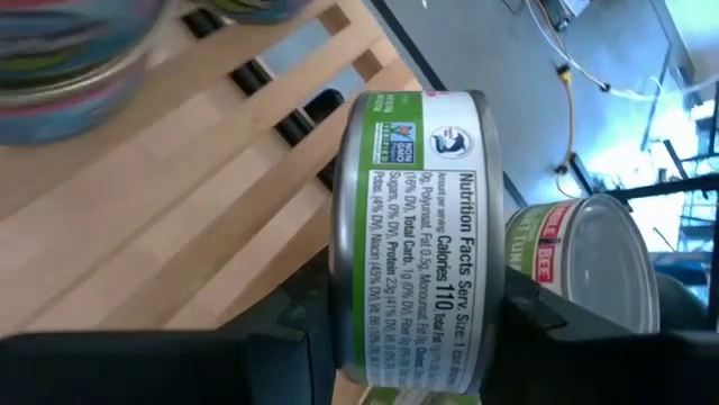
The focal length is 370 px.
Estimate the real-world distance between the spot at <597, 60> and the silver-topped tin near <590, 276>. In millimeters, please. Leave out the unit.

3283

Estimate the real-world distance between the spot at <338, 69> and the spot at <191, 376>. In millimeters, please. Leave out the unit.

164

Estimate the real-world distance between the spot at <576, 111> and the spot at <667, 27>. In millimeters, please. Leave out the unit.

2208

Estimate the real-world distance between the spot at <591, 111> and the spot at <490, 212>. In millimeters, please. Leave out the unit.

3097

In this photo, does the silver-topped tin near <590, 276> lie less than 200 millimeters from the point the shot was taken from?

yes

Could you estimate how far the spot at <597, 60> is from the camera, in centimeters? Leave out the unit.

273.2

